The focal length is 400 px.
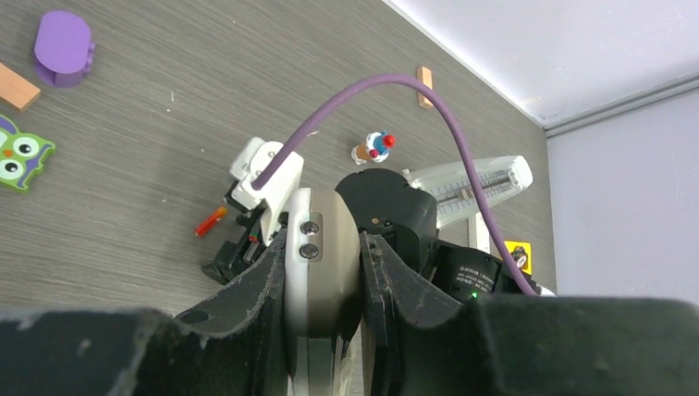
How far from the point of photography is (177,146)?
1.408 feet

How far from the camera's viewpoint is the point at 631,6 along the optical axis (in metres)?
0.720

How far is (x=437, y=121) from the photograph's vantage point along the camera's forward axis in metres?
0.748

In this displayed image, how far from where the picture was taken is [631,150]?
0.906 m

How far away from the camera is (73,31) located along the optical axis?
358 millimetres

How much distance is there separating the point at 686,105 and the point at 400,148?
26.19 inches

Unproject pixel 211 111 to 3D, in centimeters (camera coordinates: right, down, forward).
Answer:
(-16.3, -10.2, 46.3)

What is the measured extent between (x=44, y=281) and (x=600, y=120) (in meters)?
1.118

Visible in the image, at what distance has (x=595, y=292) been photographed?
2.841 feet

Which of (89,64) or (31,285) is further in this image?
(89,64)

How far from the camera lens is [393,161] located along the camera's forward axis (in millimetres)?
644

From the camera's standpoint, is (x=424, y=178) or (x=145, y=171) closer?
(x=145, y=171)

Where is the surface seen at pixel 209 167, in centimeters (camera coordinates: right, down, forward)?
(-15.9, -3.5, 44.8)

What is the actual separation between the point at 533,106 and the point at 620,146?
0.699ft

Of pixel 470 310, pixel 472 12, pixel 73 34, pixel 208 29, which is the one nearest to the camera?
pixel 470 310

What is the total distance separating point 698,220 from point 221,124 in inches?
34.76

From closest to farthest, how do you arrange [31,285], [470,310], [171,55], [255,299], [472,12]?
[470,310] → [255,299] → [31,285] → [171,55] → [472,12]

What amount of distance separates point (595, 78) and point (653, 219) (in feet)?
1.070

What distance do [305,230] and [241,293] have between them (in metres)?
0.029

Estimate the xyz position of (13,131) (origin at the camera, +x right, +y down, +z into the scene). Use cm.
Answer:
(-28.3, -5.6, 32.5)

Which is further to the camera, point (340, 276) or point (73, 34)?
point (73, 34)

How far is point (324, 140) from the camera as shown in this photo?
56.3cm

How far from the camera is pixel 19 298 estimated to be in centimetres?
31.9
